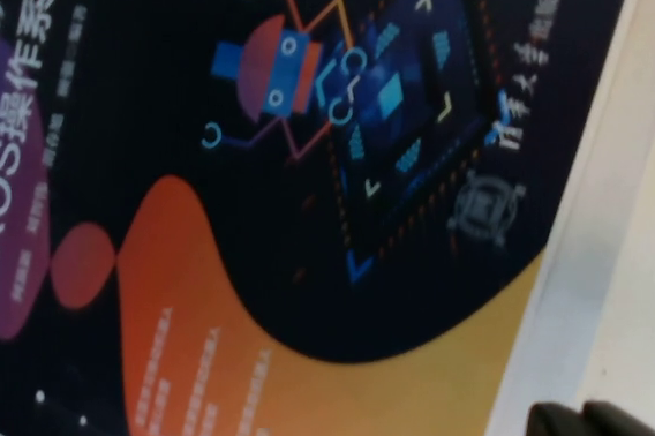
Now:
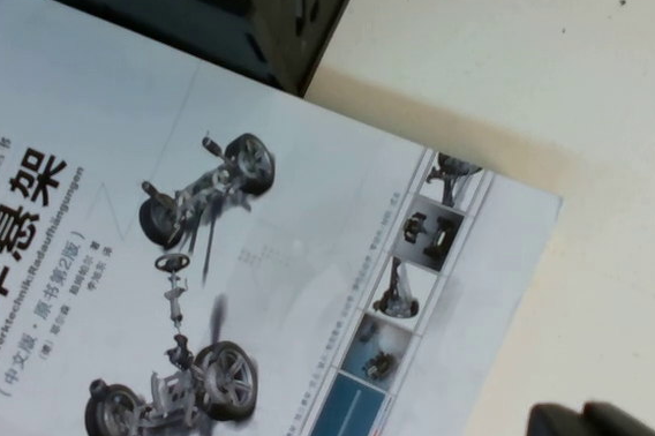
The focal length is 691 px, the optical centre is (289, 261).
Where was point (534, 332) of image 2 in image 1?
out of view
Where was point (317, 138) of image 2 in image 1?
out of view
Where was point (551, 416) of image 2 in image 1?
on the gripper
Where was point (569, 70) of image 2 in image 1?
out of view
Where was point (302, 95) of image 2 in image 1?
out of view
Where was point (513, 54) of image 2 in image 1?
out of view
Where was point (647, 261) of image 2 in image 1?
out of view
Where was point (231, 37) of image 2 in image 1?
out of view
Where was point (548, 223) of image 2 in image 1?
out of view
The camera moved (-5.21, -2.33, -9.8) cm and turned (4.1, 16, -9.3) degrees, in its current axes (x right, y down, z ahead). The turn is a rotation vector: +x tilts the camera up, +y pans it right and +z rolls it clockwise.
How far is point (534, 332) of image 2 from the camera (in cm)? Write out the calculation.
Match in image 1: out of view, so can't triangulate
Depth by eye ≈ 29.5 cm
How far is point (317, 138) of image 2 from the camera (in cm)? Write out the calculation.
Match in image 1: out of view, so can't triangulate
Depth by eye ≈ 29.2 cm
